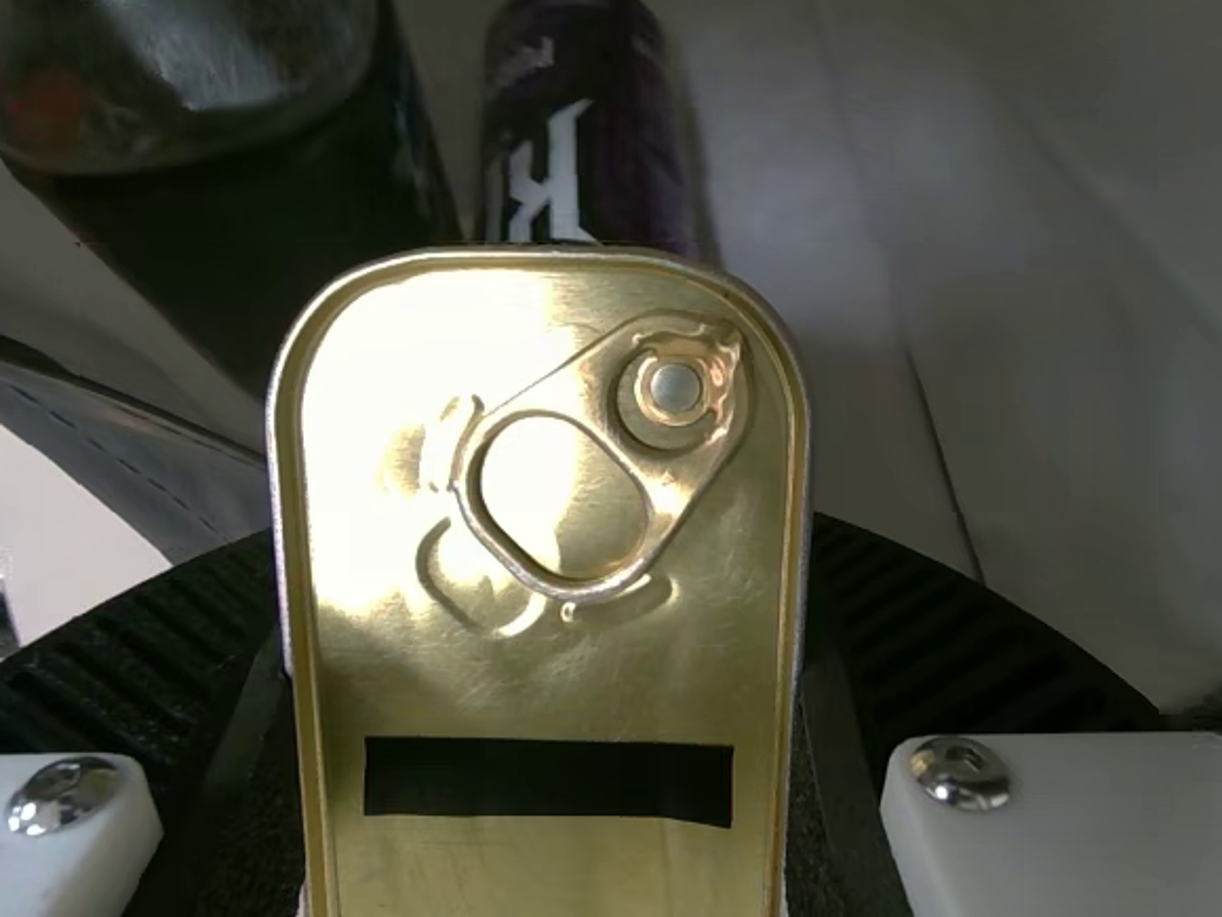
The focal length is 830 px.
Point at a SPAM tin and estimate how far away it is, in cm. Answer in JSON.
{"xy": [557, 669], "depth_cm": 8.5}
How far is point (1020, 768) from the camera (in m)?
0.06
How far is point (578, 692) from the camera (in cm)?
8.6
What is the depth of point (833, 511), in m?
0.22
